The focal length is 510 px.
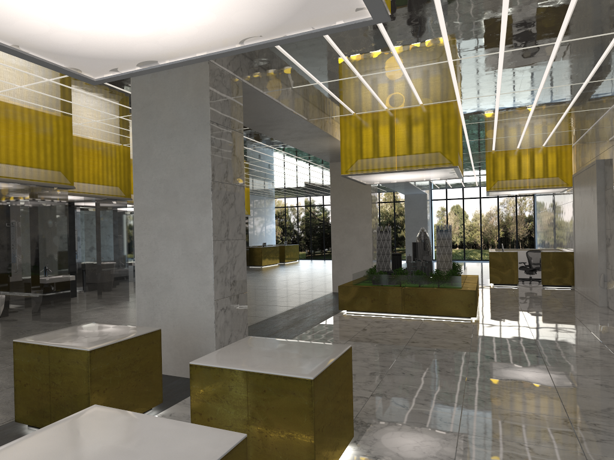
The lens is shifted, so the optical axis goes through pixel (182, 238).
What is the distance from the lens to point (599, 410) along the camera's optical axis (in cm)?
685

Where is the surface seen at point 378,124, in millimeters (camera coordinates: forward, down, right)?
(14625, -3247, 5596)

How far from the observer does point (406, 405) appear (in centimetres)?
721

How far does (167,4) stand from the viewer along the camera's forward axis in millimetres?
3748

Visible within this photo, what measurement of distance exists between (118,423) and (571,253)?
78.4 ft

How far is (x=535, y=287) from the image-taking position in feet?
70.1

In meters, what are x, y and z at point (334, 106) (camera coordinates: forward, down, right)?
(13.97, -3.58, 4.15)

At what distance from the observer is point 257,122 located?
13.3m

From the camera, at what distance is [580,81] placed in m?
12.0

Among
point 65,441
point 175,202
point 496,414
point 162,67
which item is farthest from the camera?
point 175,202

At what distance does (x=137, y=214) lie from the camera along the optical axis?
9.31 meters

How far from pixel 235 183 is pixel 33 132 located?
6.52 meters

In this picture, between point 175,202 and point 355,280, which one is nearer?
point 175,202

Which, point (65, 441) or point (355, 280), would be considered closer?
point (65, 441)

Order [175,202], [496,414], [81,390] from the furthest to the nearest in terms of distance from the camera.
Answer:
[175,202] → [496,414] → [81,390]

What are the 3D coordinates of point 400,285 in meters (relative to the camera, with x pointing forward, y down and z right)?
(15.02, 1.40, 6.40)

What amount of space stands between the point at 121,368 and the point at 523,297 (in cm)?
1752

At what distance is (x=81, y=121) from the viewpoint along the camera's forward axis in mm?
15102

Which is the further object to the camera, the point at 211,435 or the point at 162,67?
the point at 162,67

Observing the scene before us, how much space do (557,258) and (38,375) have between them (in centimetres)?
2281

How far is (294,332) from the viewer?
12670mm

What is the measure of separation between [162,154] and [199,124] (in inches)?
34.1

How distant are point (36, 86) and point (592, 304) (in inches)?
706
